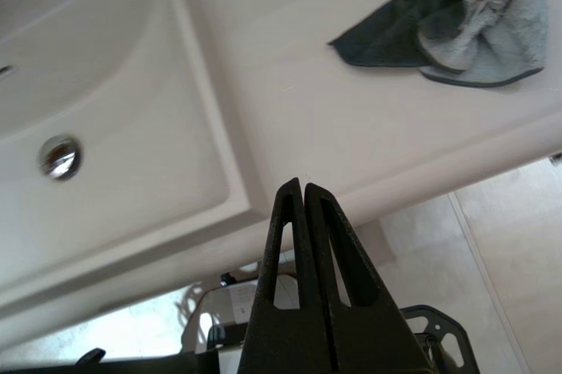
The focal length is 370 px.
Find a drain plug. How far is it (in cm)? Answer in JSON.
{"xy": [59, 157], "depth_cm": 55.6}
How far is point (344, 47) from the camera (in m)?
0.393
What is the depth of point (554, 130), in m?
0.343
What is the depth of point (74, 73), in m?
0.514
